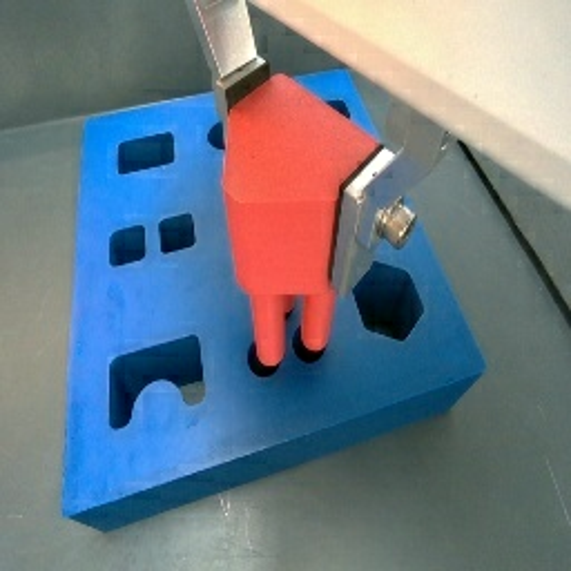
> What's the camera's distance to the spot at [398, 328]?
24.8 cm
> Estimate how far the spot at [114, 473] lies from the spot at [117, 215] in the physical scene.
13.1 cm
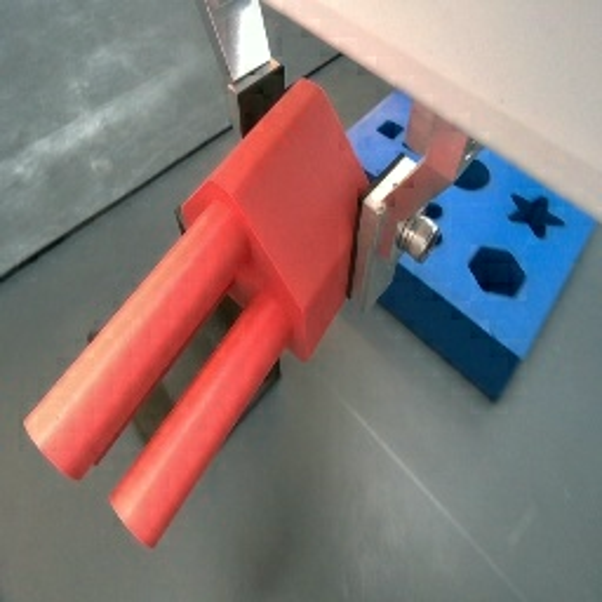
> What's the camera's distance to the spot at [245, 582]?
24.0 cm
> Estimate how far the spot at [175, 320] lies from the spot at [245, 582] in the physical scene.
19.7 cm
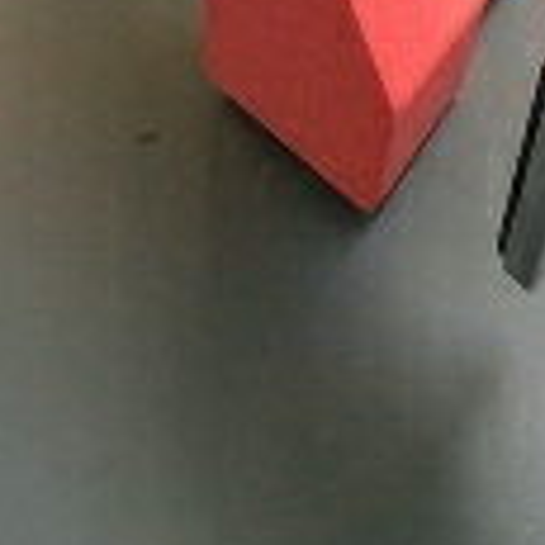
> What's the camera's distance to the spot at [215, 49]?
17.6 cm
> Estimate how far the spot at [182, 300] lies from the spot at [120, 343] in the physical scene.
1.5 cm
